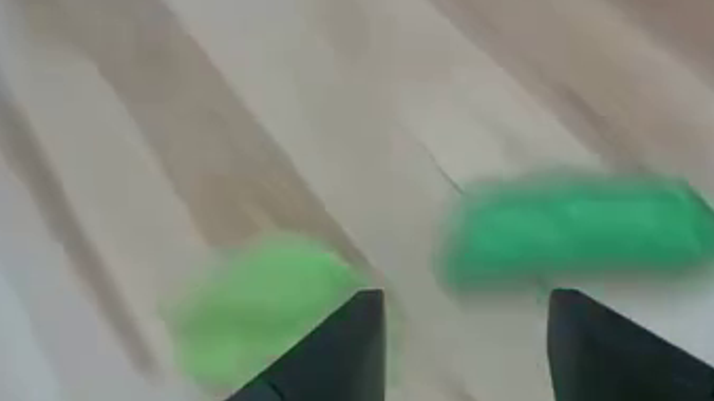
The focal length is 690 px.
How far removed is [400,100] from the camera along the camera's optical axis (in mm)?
279

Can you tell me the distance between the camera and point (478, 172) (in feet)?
0.839

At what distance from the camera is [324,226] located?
0.271 m

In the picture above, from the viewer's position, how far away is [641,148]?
236mm

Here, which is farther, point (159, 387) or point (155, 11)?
point (155, 11)

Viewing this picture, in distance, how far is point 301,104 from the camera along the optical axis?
295 mm

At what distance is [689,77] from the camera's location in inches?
9.39

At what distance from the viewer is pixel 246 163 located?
0.295m

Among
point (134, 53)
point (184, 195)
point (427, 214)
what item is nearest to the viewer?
point (427, 214)

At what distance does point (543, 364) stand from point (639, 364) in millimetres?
156

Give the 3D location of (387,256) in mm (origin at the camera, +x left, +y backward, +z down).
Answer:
(-12, -258, 21)

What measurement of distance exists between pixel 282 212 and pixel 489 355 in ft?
0.332

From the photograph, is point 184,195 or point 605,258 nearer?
point 605,258

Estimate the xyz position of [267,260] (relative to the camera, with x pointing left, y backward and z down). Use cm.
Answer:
(3.0, -23.6, 2.0)

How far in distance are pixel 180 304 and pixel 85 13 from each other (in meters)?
0.178

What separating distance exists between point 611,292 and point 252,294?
0.390 ft

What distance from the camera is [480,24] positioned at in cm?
27.7

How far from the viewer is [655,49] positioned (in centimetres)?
24.7

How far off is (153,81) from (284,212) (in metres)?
0.103

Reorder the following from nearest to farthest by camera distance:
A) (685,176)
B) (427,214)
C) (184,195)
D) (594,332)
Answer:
(594,332) < (685,176) < (427,214) < (184,195)

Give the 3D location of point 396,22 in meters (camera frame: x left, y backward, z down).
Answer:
(-0.017, -0.292, -0.076)

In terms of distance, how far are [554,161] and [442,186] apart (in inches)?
1.67

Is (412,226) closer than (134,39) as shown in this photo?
Yes
